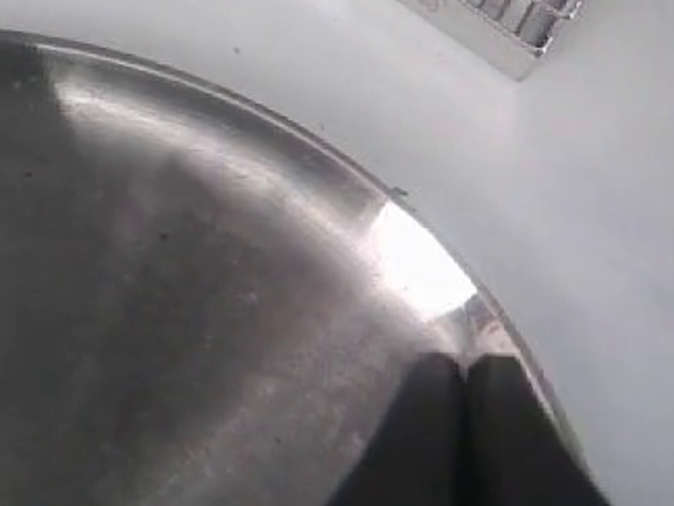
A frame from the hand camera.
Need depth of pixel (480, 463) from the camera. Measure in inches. Close to 3.6 inches.
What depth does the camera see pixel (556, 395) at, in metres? Depth: 0.276 metres.
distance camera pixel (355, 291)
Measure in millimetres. Pixel (355, 291) sits about 268 millimetres away.
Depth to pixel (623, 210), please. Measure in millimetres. It's 325 millimetres away.
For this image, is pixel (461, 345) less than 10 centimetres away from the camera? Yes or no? no
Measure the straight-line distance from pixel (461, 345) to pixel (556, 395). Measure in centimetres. Best guess: 3.1 centimetres.
